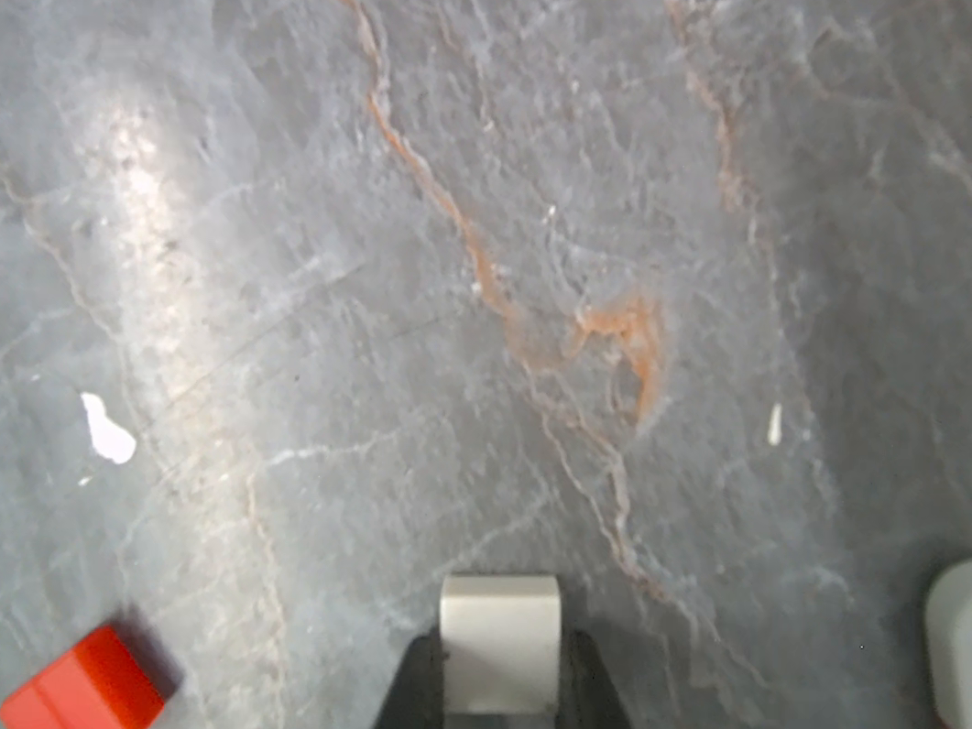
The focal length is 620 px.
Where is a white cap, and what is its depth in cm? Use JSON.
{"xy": [499, 637], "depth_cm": 9.1}
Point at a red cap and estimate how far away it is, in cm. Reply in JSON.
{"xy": [81, 706], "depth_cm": 9.1}
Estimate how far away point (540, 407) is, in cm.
9.6
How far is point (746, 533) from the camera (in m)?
0.096
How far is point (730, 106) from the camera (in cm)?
9.4
